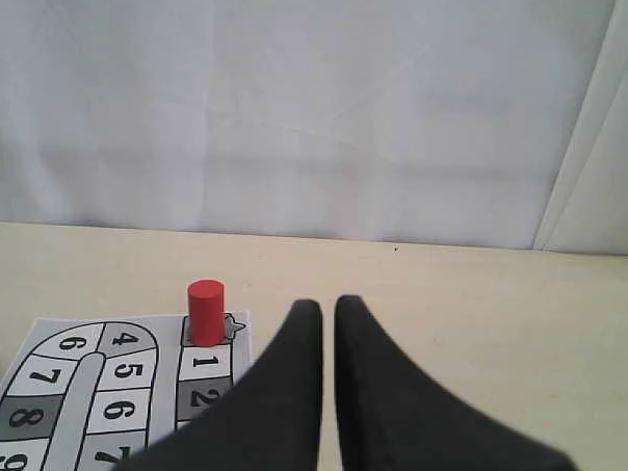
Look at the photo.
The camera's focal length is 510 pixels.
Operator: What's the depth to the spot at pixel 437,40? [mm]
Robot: The spot at pixel 437,40 sits about 613 mm away.
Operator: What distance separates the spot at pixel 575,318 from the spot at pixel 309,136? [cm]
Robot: ~38.0 cm
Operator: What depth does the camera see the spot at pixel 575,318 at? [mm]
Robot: I'd say 578 mm.
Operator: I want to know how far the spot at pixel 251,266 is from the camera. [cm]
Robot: It's about 64.7 cm away.
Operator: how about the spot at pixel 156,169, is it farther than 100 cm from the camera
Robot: No
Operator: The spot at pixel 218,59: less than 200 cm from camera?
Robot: Yes
